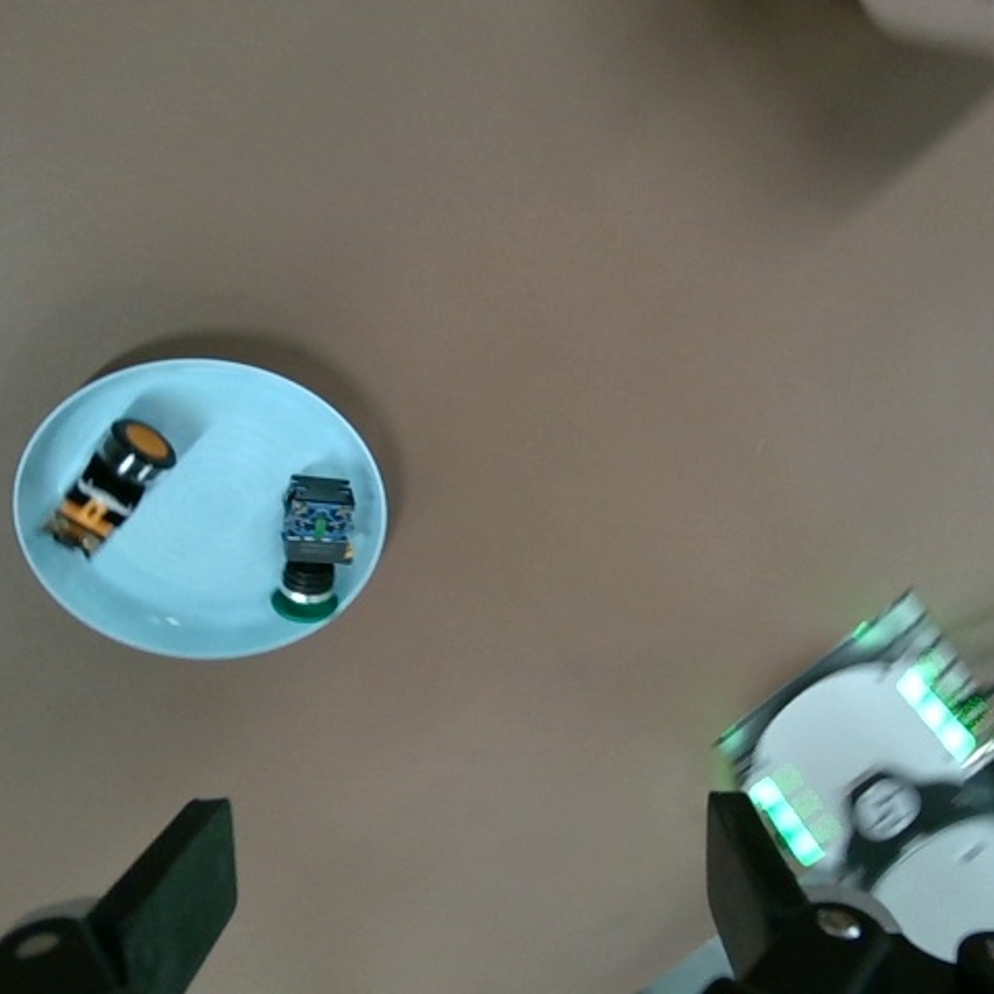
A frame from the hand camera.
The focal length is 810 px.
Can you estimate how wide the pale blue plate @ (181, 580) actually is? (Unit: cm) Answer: About 18.5cm.
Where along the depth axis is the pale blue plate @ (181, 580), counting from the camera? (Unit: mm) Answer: About 459mm.
